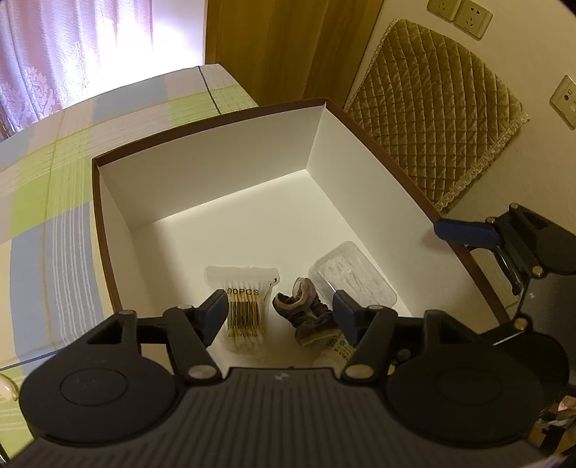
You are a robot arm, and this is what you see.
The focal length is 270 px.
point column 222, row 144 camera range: 25.0 cm
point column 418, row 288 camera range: 25.0 cm
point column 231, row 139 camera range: 25.2 cm
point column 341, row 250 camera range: 27.4 cm
